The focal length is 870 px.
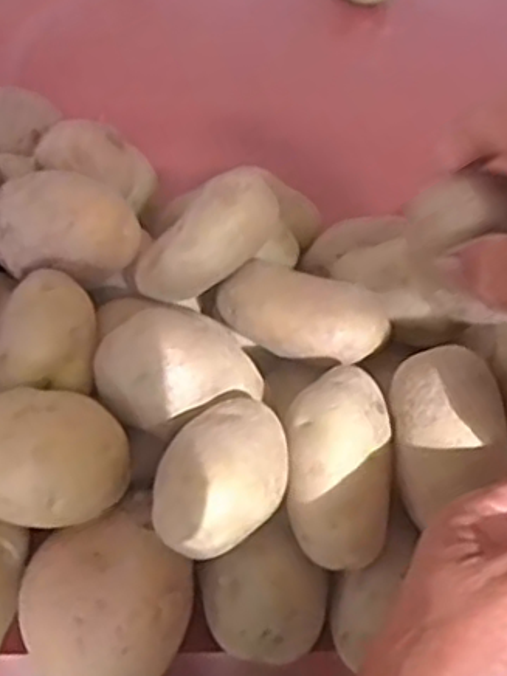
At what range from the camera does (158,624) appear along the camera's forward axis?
0.31 metres

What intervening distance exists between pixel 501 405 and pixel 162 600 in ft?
0.47

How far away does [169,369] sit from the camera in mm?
329

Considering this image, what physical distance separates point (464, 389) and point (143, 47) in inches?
15.64

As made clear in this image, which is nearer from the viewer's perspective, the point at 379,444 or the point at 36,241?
the point at 379,444

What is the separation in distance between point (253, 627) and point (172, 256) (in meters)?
0.15

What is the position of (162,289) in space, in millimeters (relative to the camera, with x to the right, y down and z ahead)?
(-40, -21, 377)

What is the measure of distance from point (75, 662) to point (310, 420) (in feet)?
0.38

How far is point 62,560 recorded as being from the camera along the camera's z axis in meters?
0.32

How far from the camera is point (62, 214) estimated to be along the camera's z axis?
14.35 inches

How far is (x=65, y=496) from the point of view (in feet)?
0.99

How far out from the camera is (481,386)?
330 mm

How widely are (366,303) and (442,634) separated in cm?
16.2

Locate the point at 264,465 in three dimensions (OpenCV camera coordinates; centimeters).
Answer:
(0.4, 4.4, 30.6)

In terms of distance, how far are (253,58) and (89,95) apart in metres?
0.12

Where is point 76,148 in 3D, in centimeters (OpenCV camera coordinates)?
(-8.3, -8.9, 40.4)

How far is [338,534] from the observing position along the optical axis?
309 millimetres

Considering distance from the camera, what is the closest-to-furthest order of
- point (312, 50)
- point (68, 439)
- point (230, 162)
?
point (68, 439), point (230, 162), point (312, 50)

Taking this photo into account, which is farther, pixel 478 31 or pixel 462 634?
pixel 478 31

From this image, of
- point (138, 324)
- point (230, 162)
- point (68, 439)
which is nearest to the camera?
point (68, 439)

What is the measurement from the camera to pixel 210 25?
25.21 inches

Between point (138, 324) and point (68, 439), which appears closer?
point (68, 439)

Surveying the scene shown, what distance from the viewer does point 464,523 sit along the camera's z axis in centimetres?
26.3
